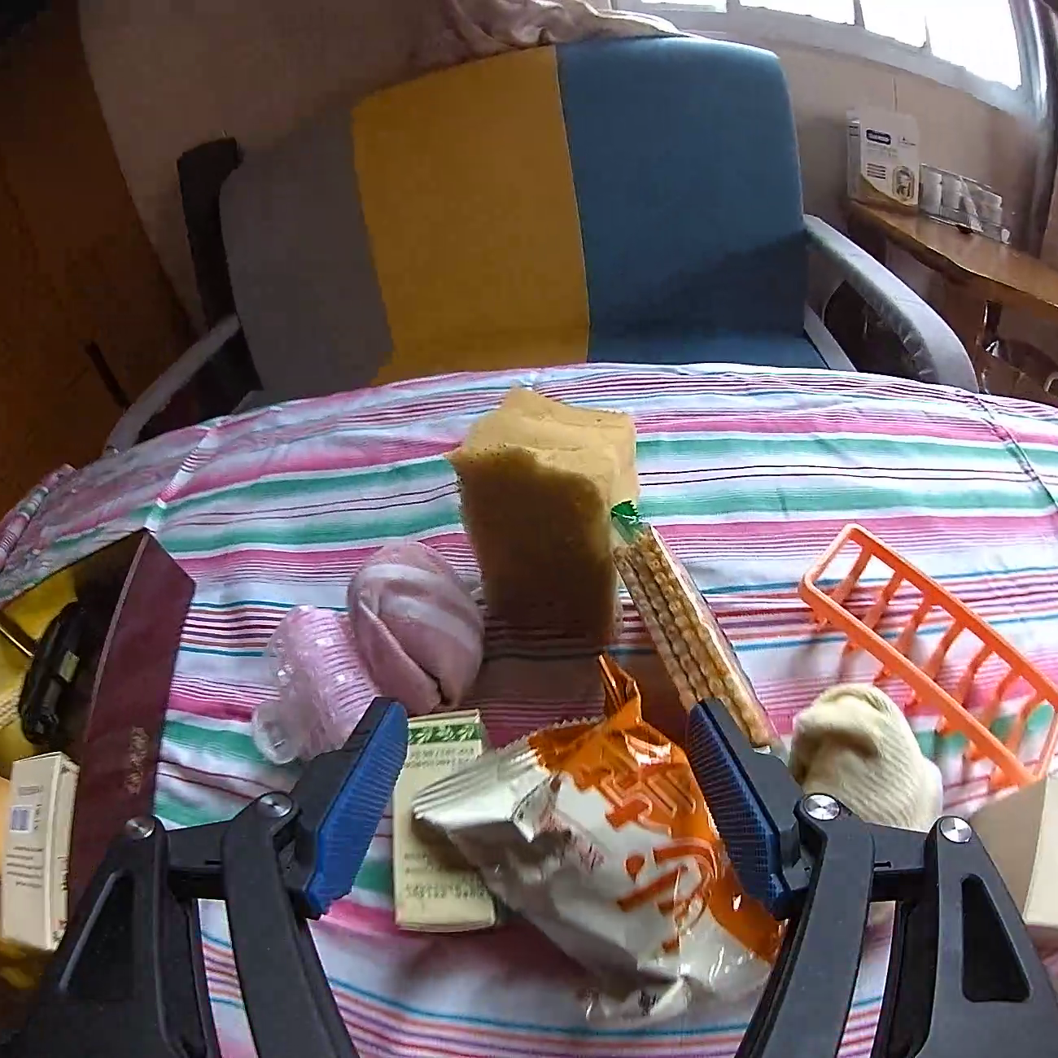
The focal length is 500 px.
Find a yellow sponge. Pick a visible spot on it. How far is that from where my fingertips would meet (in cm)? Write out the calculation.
Where the fingertips would meet: pixel (549, 710), depth: about 12.9 cm
Yellow sponge: pixel (544, 468), depth: about 16.8 cm
Ahead = object depth - fingertip depth = 16.8 - 12.9 = 3.9 cm
Right of the fingertips: about -0.1 cm
Down from the fingertips: about -7.2 cm
Straight-line distance = sqrt(ahead^2 + right^2 + down^2) = sqrt(3.9^2 + (-0.1)^2 + (-7.2)^2) = 8.2 cm
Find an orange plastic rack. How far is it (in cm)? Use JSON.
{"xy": [829, 604], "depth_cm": 16.8}
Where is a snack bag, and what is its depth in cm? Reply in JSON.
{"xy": [585, 824], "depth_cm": 10.8}
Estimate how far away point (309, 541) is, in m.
0.274
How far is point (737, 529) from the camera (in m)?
0.228
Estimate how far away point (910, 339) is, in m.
0.373
